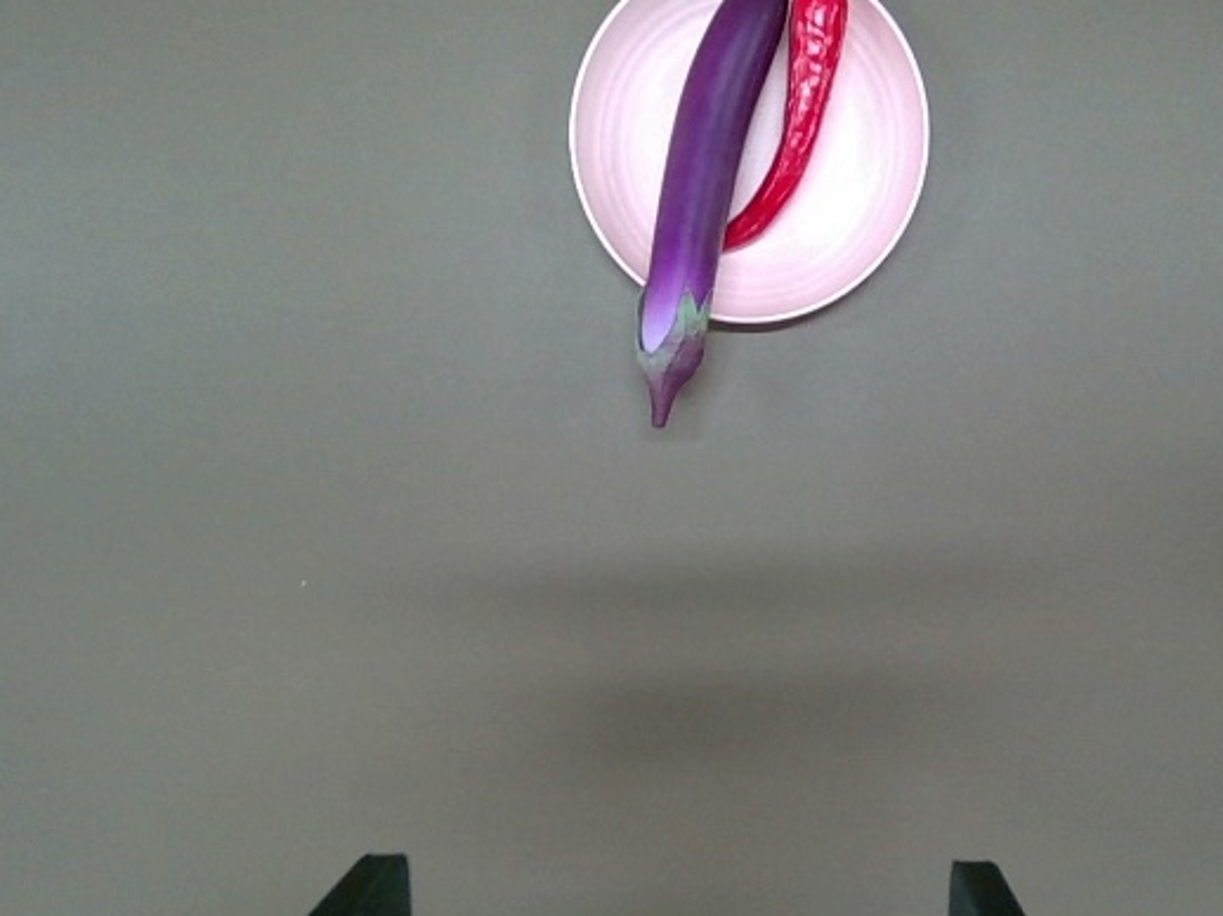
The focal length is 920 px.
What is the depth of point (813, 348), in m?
0.541
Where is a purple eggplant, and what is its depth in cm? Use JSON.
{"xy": [730, 62], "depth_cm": 47.3}
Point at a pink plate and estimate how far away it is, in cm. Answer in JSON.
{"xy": [841, 225], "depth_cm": 52.5}
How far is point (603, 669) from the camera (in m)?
0.572
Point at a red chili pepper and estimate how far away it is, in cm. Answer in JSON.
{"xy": [820, 8], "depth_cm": 47.8}
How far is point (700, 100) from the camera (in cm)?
47.7
